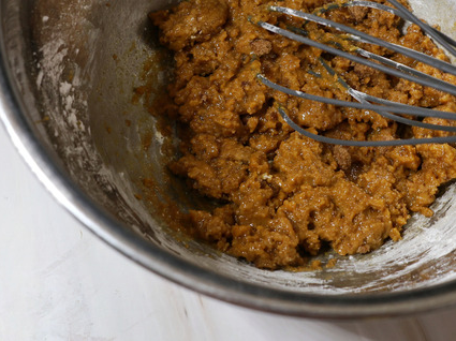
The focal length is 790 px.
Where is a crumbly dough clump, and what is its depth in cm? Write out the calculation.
Location: (280, 161)
Edge pixels: (171, 9), (402, 225)
Apparent size = sqrt((402 - 171)**2 + (225 - 9)**2) = 316 px
Real size ~ 12.5 cm
Distance = focal length * real size / apparent size = 790 * 12.5 / 316 = 31.2 cm
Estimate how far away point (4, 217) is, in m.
0.30
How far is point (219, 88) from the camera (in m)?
0.32
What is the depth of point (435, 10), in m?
0.33
